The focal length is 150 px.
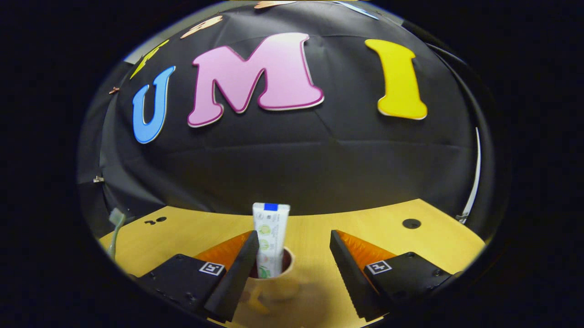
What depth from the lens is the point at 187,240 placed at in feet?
0.937

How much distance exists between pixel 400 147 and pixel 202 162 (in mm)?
578

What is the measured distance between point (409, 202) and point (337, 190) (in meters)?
0.290

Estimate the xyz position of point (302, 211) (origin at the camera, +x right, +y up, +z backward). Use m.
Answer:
(0.029, -0.153, -0.441)

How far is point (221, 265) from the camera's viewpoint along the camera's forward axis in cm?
6.7

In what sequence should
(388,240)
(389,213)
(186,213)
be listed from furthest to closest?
1. (186,213)
2. (389,213)
3. (388,240)

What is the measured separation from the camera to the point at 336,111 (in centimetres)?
31.2

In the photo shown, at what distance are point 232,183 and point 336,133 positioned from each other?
332 mm

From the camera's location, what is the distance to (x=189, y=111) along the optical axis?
314mm

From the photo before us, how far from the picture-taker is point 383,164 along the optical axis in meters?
0.353

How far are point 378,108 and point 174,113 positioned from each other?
58.2cm

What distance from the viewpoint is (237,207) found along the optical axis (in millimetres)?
461

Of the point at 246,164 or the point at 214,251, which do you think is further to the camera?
the point at 246,164

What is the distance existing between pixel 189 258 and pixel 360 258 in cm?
12.2

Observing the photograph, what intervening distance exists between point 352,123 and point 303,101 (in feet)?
0.430

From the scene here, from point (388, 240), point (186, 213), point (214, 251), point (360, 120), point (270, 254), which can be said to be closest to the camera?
point (214, 251)

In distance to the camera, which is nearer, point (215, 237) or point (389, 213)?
point (215, 237)

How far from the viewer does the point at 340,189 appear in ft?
1.299

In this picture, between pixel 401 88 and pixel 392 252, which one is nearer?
pixel 392 252

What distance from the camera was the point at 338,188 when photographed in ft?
1.296

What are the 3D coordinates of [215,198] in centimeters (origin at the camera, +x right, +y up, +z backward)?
(-27.2, -12.1, -45.5)

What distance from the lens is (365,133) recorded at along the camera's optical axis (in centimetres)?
32.6

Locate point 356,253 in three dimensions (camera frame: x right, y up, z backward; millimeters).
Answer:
(49, -75, -89)
